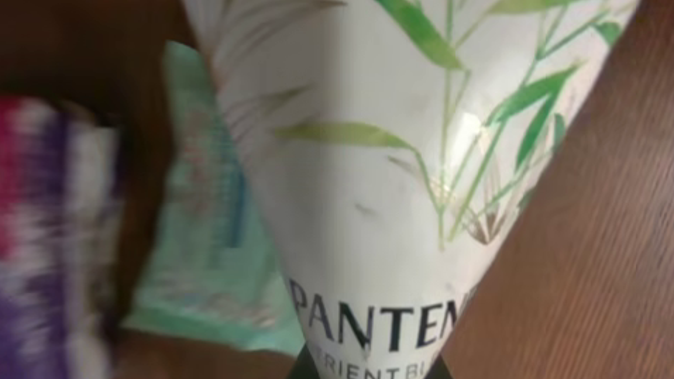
Input: How far away from the viewer does the spot at pixel (184,147) sit?
A. 0.113 metres
B. 0.189 metres
Output: B
Input: Which one is closer up, the Pantene pouch near (406,144) or the spot at pixel (157,285)?
A. the Pantene pouch near (406,144)
B. the spot at pixel (157,285)
Output: A
Input: Could you estimate how far the spot at pixel (329,343) is from the camera?
A. 0.062 metres
B. 0.370 metres
C. 0.204 metres
D. 0.113 metres
Output: A
Input: I wonder if the spot at pixel (317,212) is further away from the camera than the spot at pixel (664,33).
A. No
B. Yes
Output: A
Input: For the log: distance between the Pantene pouch near (406,144) and the spot at pixel (157,285)?
A. 0.809 metres
B. 0.167 metres
C. 0.368 metres
D. 1.779 metres
Output: B
Input: What depth would a depth sensor at the camera report for the spot at pixel (497,378)?
A. 0.331 metres
B. 0.203 metres
Output: B
